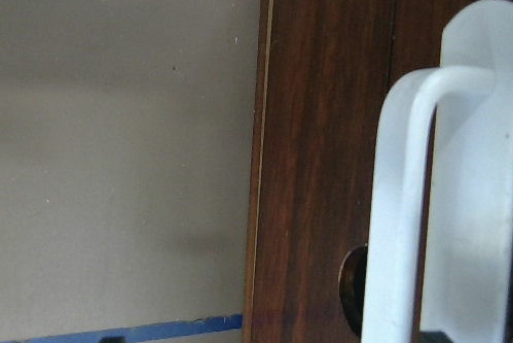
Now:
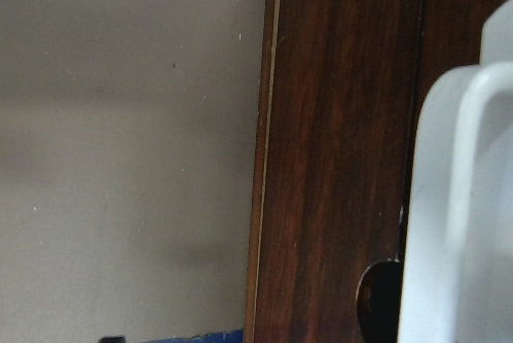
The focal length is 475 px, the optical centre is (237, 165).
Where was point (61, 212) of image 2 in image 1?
[71, 204]
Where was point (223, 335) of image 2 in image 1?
[223, 318]
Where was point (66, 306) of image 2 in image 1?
[77, 290]
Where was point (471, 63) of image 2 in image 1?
[431, 65]
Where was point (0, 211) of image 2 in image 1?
[16, 203]
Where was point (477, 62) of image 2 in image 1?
[437, 64]
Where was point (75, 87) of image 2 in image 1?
[83, 89]
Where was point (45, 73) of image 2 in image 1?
[56, 77]
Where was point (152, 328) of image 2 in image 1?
[157, 311]
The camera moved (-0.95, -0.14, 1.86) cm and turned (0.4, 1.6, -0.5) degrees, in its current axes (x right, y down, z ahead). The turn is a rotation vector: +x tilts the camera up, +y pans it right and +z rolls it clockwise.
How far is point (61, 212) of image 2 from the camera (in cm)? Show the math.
Same point in image 1: (71, 204)
Lens distortion: small
With the camera's turn undone = (71, 204) rotated by (-0.4, -1.6, 0.5) degrees = (56, 206)
Parallax in y = 206 - 212 = -6 px, too small to triangulate
Depth ~ 23.3 cm
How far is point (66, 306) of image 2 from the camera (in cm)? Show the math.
Same point in image 1: (77, 290)
Lens distortion: small
With the camera's turn undone = (77, 290) rotated by (-0.4, -1.6, 0.5) degrees = (61, 293)
Parallax in y = 293 - 306 = -13 px
Pixels from centre = 293 - 165 = 128 px
Depth = (focal length * move down - pixels from centre * move ahead) / parallax = (475 * (-0.14) - 128 * 1.86) / (-13) = (-66.5 - 238.08) / (-13) = -304.58 / (-13) = 23.4 cm
